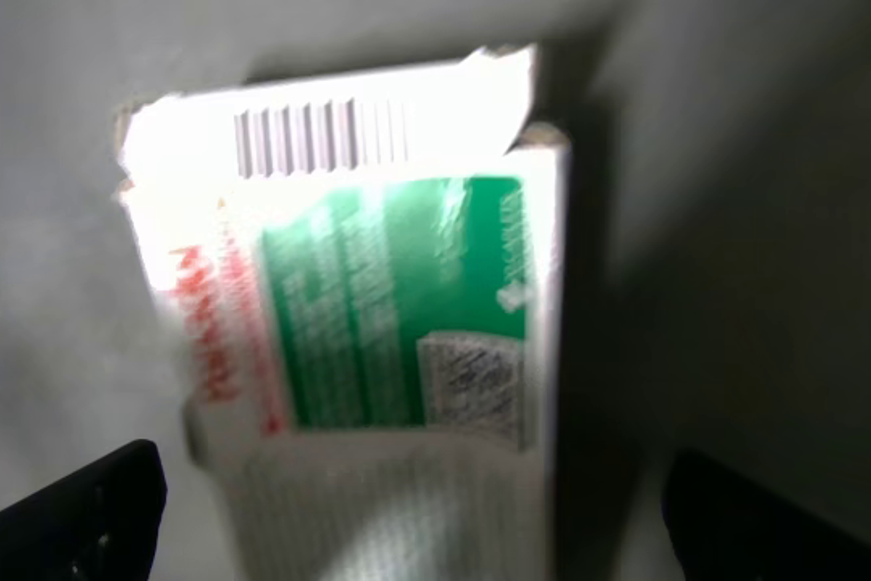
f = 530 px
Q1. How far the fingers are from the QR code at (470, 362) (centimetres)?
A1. 4.0cm.

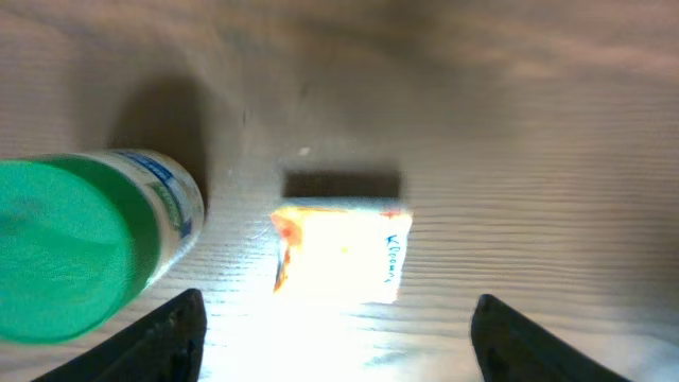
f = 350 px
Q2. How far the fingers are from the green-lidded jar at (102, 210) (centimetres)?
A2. 8.5cm.

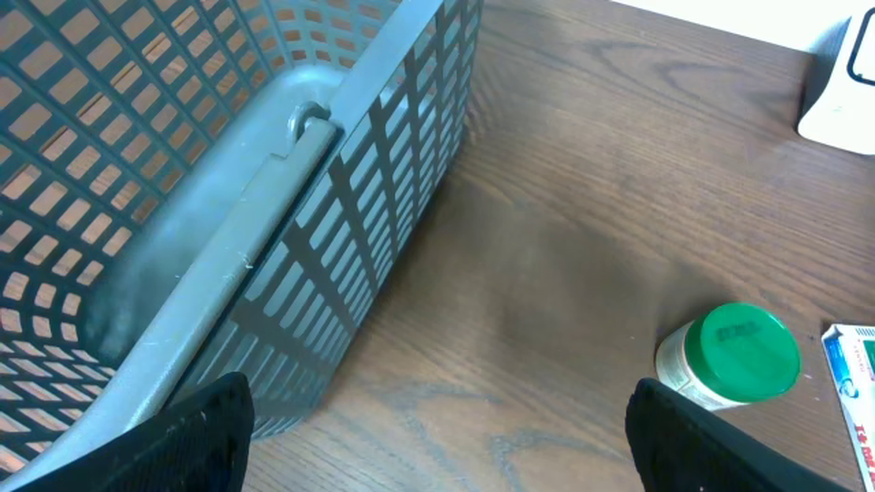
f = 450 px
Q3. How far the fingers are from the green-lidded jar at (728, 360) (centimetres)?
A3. 28.4cm.

